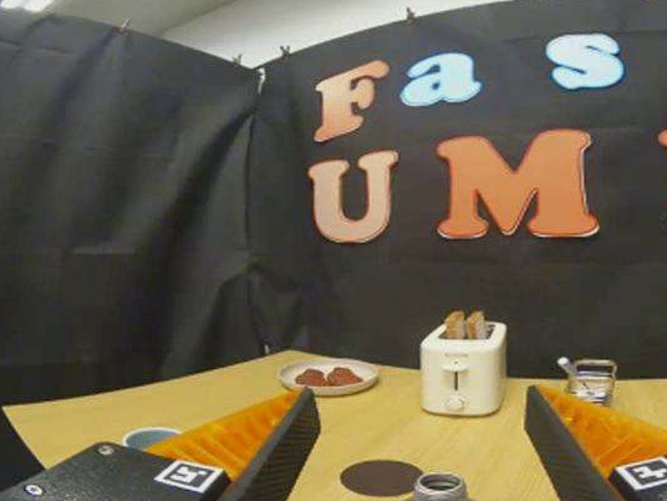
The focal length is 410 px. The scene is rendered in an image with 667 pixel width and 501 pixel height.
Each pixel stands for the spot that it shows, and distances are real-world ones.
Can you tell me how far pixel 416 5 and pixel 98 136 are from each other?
123.1 cm

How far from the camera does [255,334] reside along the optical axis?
1.25 metres

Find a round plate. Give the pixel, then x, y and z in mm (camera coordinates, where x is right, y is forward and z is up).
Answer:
[330, 378], at (-14, 820, -305)

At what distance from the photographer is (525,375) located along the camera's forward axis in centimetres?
83.6

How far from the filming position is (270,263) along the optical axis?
4.192 feet

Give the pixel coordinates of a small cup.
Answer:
(147,436)

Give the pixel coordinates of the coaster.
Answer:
(381, 475)

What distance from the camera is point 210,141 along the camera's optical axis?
1221 mm

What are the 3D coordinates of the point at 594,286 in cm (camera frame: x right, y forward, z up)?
(55.8, 74.9, -9.0)

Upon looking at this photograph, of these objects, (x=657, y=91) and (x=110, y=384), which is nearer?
(x=657, y=91)

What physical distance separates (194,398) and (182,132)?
2.853 ft

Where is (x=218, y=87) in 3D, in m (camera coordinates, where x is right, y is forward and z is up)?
(-0.419, 1.267, 0.629)

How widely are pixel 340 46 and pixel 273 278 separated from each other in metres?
0.89

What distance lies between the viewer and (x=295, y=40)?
1.51 metres

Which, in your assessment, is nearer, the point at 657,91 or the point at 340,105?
the point at 657,91

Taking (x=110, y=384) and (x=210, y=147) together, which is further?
(x=210, y=147)

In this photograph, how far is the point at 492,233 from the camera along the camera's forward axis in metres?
0.89

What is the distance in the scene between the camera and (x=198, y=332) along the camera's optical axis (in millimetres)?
1102

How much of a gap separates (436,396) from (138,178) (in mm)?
965

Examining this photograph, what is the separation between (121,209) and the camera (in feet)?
3.24

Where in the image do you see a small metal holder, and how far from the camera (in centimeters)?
(591,378), 54.0 centimeters
